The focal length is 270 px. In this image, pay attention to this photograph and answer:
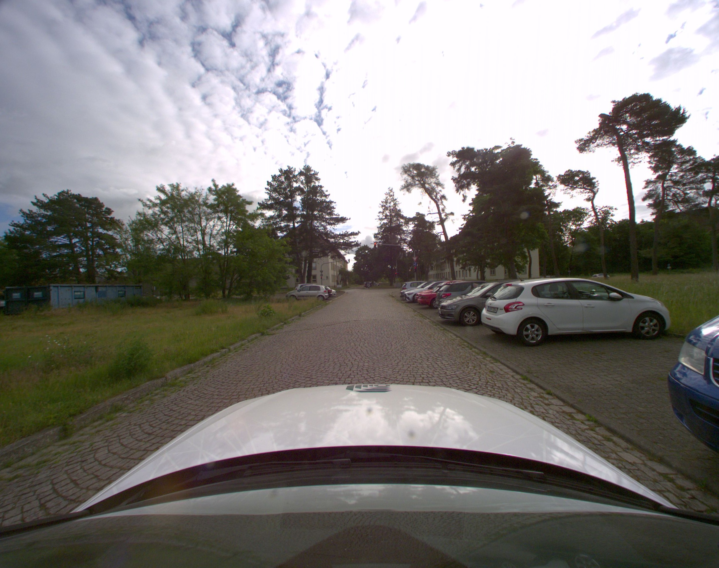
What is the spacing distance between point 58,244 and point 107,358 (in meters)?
58.5

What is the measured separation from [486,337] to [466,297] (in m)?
2.37

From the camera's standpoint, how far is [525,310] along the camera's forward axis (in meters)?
6.11

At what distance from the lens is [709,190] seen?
38.6 metres

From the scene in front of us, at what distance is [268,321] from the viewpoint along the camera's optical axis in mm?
10453

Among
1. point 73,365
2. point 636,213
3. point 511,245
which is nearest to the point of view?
point 73,365

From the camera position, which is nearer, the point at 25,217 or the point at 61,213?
the point at 25,217

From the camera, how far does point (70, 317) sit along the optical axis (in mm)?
13975

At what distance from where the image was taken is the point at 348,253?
43.8m

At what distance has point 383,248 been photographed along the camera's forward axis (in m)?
65.2

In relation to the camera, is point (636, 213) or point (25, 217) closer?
point (636, 213)

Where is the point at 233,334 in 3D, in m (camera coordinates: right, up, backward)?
(-3.90, -1.52, -8.02)

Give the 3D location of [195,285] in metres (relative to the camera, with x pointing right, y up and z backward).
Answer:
(-14.39, -0.25, -22.90)

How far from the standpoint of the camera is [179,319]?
43.4 ft

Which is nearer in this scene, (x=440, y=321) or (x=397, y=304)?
(x=440, y=321)

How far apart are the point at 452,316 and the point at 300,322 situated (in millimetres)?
6098

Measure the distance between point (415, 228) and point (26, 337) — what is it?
60.3m

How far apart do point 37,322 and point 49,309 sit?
2.61 m

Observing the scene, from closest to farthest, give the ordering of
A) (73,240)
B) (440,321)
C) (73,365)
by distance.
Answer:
(73,365), (440,321), (73,240)

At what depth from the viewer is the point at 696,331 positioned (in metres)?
2.21

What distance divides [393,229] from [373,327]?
5680 cm

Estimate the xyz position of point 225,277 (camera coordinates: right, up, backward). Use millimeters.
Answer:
(-11081, 399, -21467)

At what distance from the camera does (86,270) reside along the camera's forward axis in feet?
147
